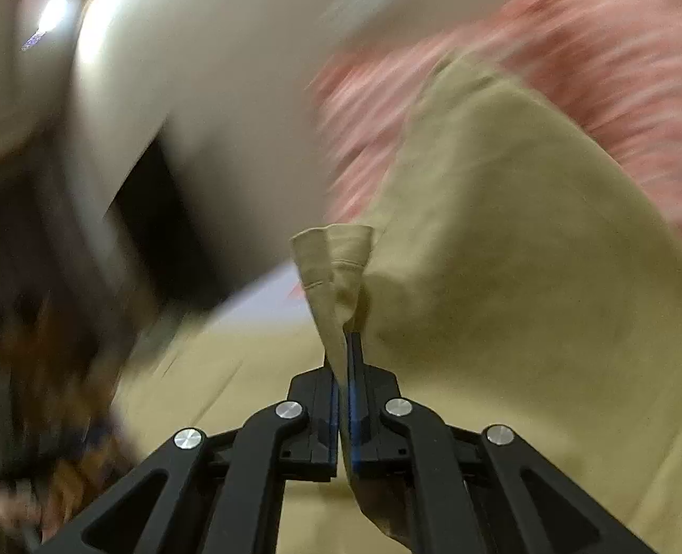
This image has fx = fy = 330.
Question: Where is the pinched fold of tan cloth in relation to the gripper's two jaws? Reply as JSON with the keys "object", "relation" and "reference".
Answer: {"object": "pinched fold of tan cloth", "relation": "between", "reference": "gripper jaws"}

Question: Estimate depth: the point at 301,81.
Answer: Around 641 mm.

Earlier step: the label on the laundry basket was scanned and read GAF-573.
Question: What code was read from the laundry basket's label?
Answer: GAF-573

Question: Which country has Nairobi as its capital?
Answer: Kenya

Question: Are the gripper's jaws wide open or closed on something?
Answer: Closed on something

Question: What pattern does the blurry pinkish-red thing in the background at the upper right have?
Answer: Light and dark streaks

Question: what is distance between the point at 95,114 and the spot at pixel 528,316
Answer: It comes to 2315 mm.

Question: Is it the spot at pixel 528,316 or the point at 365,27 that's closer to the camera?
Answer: It's the spot at pixel 528,316.

